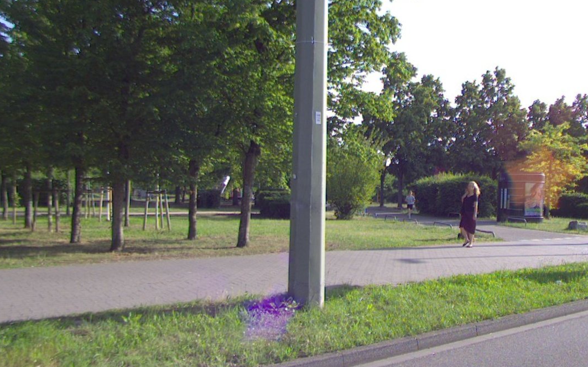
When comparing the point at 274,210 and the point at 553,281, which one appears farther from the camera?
the point at 274,210

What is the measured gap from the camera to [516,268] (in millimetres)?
9774

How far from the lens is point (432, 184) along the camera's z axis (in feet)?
120

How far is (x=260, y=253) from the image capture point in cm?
1127

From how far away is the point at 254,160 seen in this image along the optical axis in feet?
43.7

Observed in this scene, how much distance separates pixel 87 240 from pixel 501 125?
43.6 m

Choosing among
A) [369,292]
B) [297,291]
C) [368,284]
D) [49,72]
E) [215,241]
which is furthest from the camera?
[215,241]

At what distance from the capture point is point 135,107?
33.8 ft

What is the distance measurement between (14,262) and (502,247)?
10813 mm

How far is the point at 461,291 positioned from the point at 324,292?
213cm

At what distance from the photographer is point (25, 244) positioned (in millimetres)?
12843

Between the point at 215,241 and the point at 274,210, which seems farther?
the point at 274,210

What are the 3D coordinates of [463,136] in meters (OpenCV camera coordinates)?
(16.08, -4.27, 50.70)

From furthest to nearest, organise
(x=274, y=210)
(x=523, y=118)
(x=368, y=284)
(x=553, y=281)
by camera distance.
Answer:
(x=523, y=118) > (x=274, y=210) > (x=553, y=281) > (x=368, y=284)

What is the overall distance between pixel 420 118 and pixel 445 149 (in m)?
13.4

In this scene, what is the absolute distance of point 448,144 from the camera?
58.5 m

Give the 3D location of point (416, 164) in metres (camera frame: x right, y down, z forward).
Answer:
(10.79, -1.61, 47.43)

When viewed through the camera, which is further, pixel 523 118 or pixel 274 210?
pixel 523 118

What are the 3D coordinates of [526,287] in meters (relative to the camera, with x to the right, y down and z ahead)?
(3.64, 1.57, 8.20)

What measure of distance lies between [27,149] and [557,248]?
1264 cm

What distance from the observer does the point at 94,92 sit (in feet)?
36.0

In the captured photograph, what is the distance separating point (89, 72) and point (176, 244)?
4298mm

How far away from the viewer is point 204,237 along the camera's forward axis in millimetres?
15915
